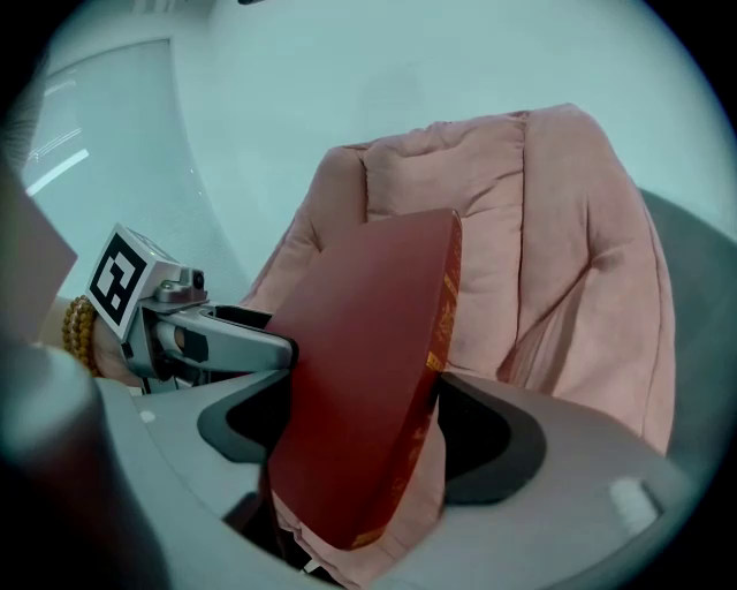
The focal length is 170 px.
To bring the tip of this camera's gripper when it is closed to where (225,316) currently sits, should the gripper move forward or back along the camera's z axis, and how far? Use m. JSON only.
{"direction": "forward", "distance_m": 0.052}

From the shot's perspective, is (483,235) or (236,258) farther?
(236,258)

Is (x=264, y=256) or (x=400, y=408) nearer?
(x=400, y=408)

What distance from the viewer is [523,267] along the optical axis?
0.222 m

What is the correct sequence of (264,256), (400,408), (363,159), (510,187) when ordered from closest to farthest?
(400,408) < (510,187) < (363,159) < (264,256)

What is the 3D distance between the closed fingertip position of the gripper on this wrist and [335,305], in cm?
4.6

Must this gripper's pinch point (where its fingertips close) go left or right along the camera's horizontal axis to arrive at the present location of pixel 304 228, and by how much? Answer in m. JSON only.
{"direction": "left", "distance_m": 0.142}

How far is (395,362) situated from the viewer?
7.5 centimetres

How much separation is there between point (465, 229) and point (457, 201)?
5.8 cm

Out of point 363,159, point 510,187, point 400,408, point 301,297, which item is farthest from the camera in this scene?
point 363,159

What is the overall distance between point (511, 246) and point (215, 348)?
0.389 m

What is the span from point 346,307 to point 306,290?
0.156 feet

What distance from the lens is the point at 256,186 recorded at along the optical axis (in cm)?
82.3

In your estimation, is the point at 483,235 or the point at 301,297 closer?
the point at 301,297

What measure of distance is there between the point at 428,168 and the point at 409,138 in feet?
0.322

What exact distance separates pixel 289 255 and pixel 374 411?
0.378m

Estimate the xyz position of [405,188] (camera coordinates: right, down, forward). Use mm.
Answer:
(83, -220, 338)

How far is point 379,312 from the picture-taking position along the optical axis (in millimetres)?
98

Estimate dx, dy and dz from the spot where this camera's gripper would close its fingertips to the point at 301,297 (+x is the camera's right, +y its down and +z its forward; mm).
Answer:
(-47, -47, 31)

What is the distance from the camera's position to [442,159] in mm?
276

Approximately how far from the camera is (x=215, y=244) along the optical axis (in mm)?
878

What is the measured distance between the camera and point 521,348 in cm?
20.7

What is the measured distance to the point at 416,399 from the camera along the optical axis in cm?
6.3

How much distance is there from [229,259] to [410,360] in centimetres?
133.5

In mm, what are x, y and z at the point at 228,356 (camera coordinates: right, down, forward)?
(-89, 42, 91)

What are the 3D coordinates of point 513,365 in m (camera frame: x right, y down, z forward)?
(0.230, 0.118, 0.215)

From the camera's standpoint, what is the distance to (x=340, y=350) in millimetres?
94
